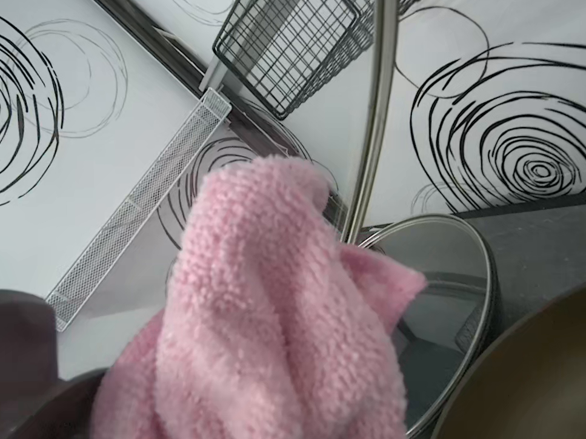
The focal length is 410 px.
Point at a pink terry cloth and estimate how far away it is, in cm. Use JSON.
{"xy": [259, 373], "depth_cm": 7.9}
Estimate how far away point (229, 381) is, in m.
0.080
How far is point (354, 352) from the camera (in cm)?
8.3
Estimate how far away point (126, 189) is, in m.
0.747
